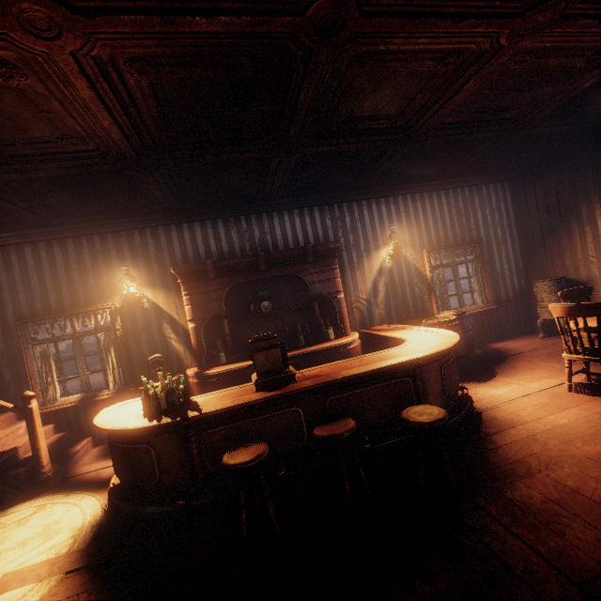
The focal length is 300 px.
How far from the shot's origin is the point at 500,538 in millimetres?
2135

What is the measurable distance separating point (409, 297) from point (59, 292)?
692 centimetres

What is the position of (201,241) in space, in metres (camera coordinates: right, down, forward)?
(-1.94, -1.15, 5.88)

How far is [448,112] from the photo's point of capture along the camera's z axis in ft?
12.9

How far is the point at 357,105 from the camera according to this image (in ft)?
11.2

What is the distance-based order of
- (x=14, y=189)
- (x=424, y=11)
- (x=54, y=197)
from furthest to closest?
(x=54, y=197)
(x=14, y=189)
(x=424, y=11)

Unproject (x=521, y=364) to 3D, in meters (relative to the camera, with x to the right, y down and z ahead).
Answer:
(3.95, 1.15, 5.37)

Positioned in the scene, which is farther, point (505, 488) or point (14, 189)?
point (14, 189)

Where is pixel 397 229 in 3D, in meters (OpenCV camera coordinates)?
(2.19, -1.60, 6.77)

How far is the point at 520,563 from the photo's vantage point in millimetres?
1935

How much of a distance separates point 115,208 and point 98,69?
10.2ft

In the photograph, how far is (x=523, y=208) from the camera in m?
7.20

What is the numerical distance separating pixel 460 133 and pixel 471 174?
8.84ft

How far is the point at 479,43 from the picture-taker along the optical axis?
2.80m

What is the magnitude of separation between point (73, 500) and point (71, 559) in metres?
1.21

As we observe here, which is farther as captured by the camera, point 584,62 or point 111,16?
point 584,62

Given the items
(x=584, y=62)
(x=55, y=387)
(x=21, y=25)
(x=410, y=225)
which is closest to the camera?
(x=21, y=25)

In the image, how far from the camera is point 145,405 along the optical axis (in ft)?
11.2

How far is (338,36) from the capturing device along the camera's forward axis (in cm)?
241

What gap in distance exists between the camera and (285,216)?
6.24m

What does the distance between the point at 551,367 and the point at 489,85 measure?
4.37m

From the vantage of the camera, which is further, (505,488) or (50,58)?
(505,488)

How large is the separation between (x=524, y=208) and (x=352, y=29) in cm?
688
